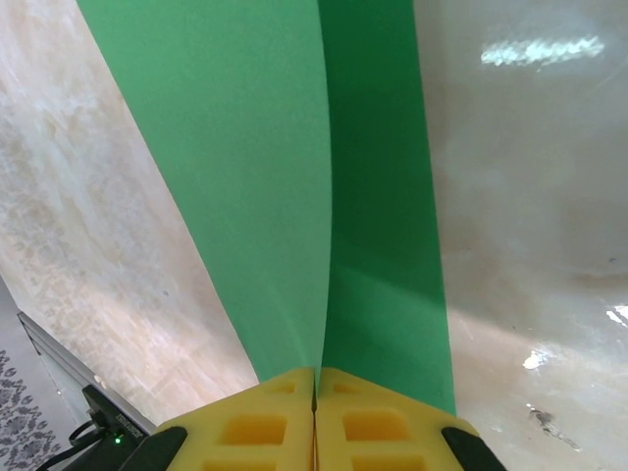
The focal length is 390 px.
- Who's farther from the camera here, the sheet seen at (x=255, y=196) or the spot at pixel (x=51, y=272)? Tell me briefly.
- The spot at pixel (x=51, y=272) is further away.
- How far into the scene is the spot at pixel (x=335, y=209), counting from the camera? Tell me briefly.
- 10.6 centimeters or so.
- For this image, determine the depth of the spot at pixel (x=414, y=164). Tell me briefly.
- I'd estimate 8.8 centimeters.
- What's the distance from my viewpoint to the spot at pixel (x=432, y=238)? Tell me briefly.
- About 9.3 centimeters.
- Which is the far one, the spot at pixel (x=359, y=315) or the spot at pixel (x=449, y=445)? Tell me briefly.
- I'd go with the spot at pixel (x=359, y=315).
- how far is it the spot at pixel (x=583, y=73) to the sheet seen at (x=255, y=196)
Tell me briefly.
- ~9.0 centimeters
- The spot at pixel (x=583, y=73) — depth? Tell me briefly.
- It's about 6.4 centimeters away.
